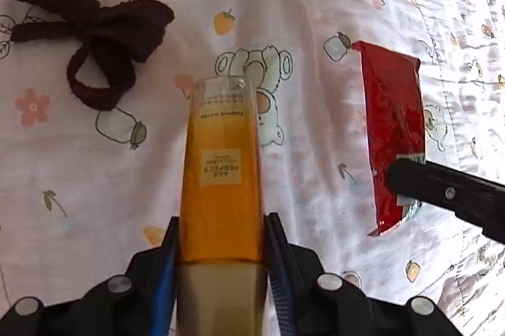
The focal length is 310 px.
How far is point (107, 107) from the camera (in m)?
0.135
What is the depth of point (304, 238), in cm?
16.7
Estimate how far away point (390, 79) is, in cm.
15.1
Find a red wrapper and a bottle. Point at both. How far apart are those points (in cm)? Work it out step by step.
Red wrapper: pixel (395, 117), depth ≈ 15.0 cm
Bottle: pixel (222, 274), depth ≈ 9.6 cm
Difference in the image plane ≈ 10.9 cm
Depth difference = 15.0 - 9.6 = 5.4 cm
Straight-line distance = √(difference in the image plane² + depth difference²) = √(10.9² + 5.4²) = 12.2 cm
